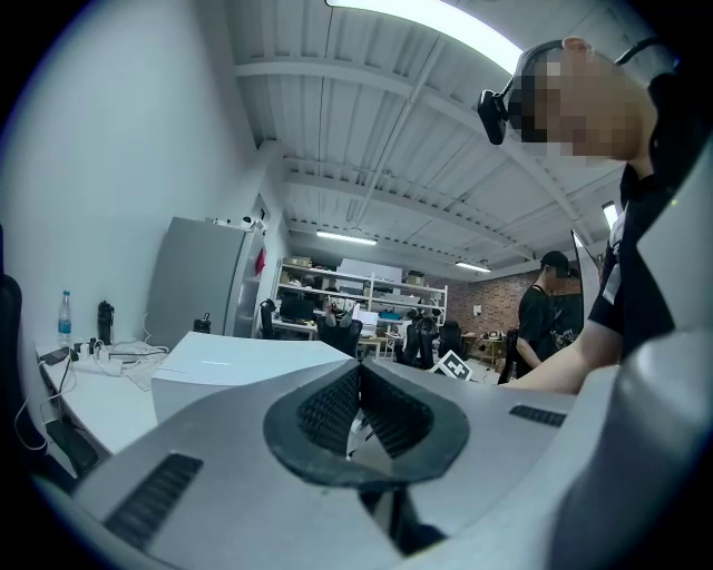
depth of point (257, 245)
approximately 945 mm
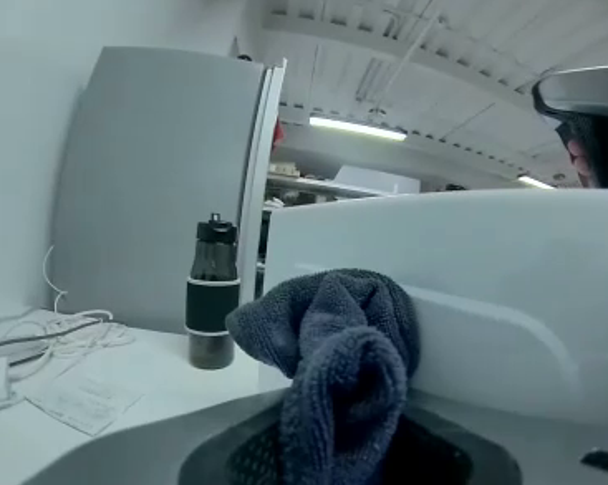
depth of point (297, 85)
approximately 2831 mm
